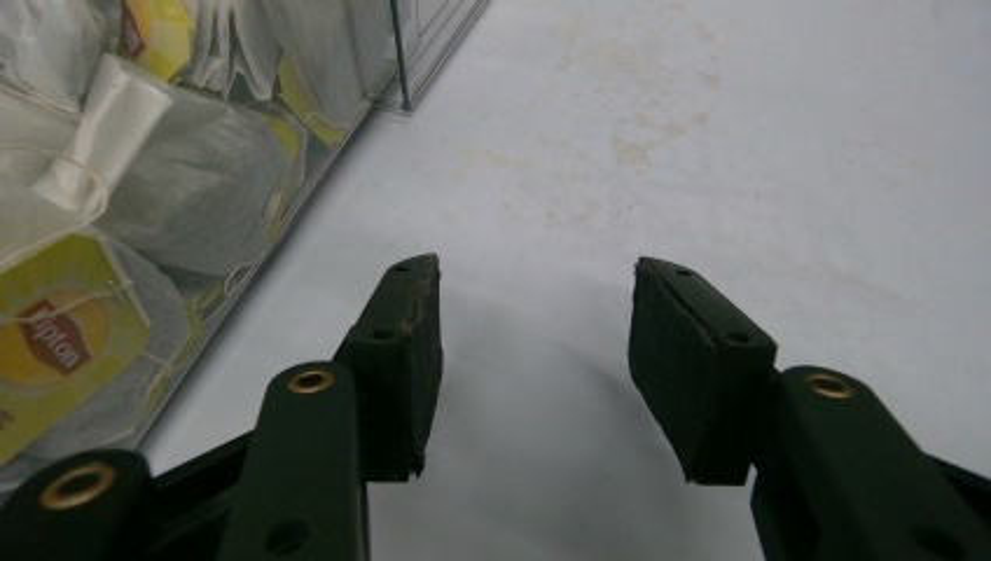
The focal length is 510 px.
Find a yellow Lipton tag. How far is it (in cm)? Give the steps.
Pixel: (162, 45)
Endpoints: (122, 40), (192, 40)
Apparent span = 192 - 122 = 70 px
Physical span ≈ 1.4 cm
Depth = focal length × physical span / apparent span = 510 × 1.4 / 70 = 10.2 cm
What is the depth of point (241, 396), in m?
0.110
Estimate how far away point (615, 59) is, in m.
0.182
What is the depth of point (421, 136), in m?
0.158
